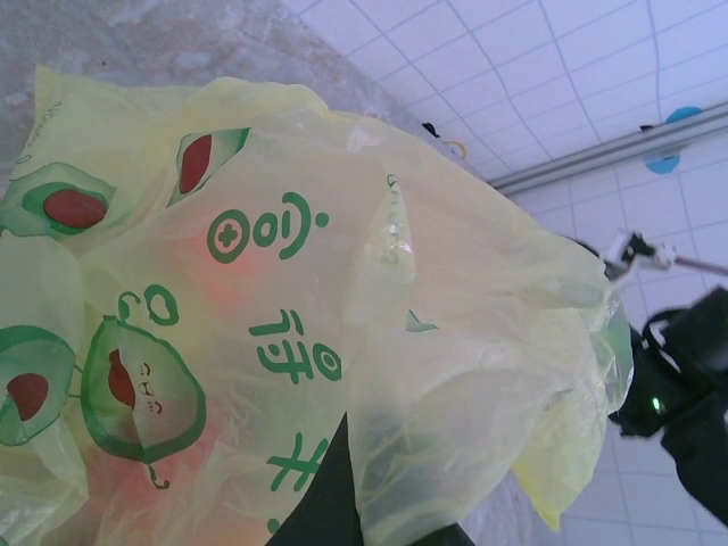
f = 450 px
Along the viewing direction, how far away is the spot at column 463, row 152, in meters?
0.757 meters

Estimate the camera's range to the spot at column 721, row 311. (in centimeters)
32.8 centimeters

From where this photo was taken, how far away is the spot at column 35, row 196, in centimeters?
17.2 centimeters

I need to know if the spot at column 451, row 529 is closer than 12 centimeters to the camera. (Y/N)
Y

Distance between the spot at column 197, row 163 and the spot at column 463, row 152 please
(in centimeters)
66.1 centimeters

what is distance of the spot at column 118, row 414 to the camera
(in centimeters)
18.6 centimeters

